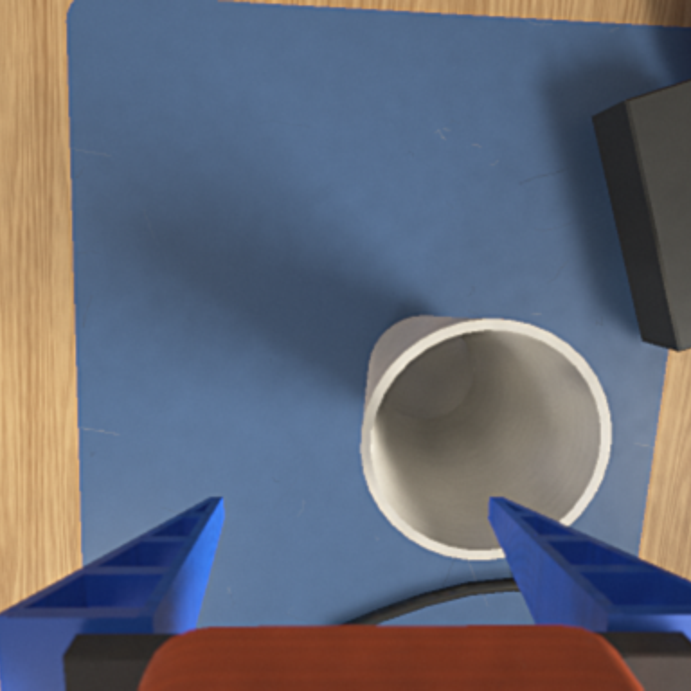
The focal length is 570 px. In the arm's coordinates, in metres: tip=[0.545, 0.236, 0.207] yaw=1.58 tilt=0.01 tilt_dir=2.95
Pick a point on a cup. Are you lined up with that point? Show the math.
Cup: at (479, 429)
Going straight down, the gripper lands at: (341, 397)
Gap right in the image ≈ 0.059 m
Gap up in the image ≈ -0.006 m
Image right, in the arm's axes = (cos(yaw), sin(yaw)) = (cos(1.58), sin(1.58)) = (-0.009, 1.000)
Image up, in the arm's axes = (-sin(yaw), cos(yaw)) = (-1.000, -0.009)
Move = gap right × image right + gap up × image up = 0.059 × (-0.009, 1.000) + (-0.006) × (-1.000, -0.009) = (0.005, 0.059) m
Target = tip + move = (0.545, 0.236) + (0.005, 0.059) = (0.550, 0.295) m
Distance to move = √(0.005² + 0.059²) = 0.059 m
Lined up (within 0.02 m)? 0.059 ≥ 0.02, so no
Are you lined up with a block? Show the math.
Block: at (679, 215)
Going straight down, the gripper lands at: (341, 397)
Gap right in the image ≈ 0.139 m
Gap up in the image ≈ 0.087 m
Image right, in the arm's axes = (cos(yaw), sin(yaw)) = (cos(1.58), sin(1.58)) = (-0.009, 1.000)
Image up, in the arm's axes = (-sin(yaw), cos(yaw)) = (-1.000, -0.009)
Move = gap right × image right + gap up × image up = 0.139 × (-0.009, 1.000) + 0.087 × (-1.000, -0.009) = (-0.088, 0.138) m
Target = tip + move = (0.545, 0.236) + (-0.088, 0.138) = (0.457, 0.374) m
Distance to move = √((-0.088)² + 0.138²) = 0.164 m
Lined up (within 0.02 m)? 0.164 ≥ 0.02, so no
